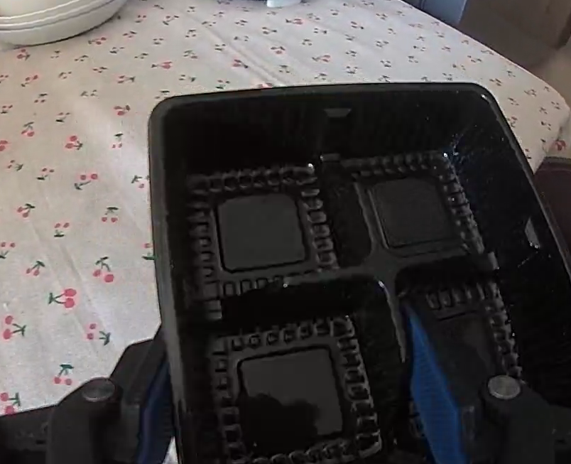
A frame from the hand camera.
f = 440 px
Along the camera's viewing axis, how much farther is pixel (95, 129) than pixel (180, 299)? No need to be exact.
Pixel (95, 129) is farther by 183 millimeters.
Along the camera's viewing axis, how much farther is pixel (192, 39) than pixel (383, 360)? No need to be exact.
Pixel (192, 39) is farther by 254 millimeters.
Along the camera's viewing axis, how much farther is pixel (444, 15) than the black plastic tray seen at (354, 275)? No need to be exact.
Pixel (444, 15) is farther by 440 millimeters.
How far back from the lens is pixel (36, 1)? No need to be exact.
About 305 millimeters.
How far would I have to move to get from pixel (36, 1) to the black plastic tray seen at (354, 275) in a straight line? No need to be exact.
The distance is about 375 millimeters.
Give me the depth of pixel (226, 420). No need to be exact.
It's 110 millimeters away.
